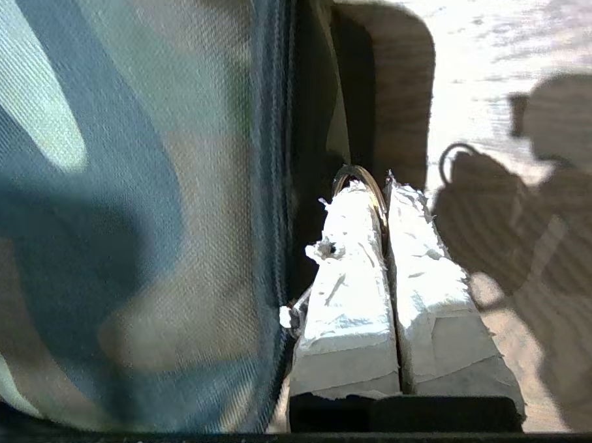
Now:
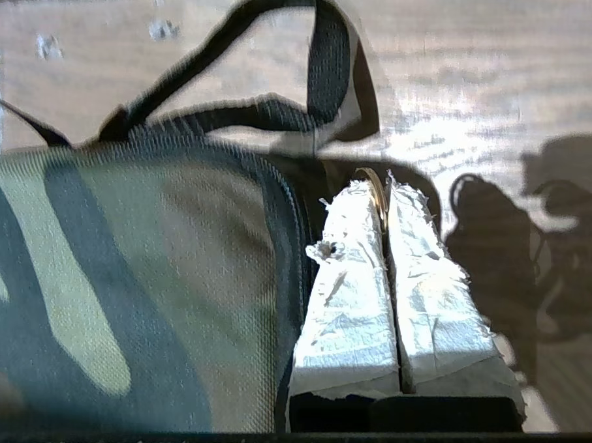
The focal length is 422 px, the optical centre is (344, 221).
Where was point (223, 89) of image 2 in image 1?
out of view
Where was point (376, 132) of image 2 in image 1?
out of view
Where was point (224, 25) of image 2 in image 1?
out of view
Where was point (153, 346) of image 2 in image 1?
[109, 106]
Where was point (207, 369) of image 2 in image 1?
[170, 129]
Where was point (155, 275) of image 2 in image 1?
[107, 16]
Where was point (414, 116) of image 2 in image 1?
out of view
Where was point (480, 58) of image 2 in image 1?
out of view
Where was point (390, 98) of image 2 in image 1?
out of view
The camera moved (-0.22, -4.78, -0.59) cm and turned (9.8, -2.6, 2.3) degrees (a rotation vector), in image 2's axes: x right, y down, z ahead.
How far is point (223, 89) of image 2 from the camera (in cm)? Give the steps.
Match in image 1: out of view, so can't triangulate
Estimated depth ≈ 31.2 cm
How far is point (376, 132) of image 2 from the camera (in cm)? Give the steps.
Match in image 1: out of view, so can't triangulate
Estimated depth ≈ 28.3 cm
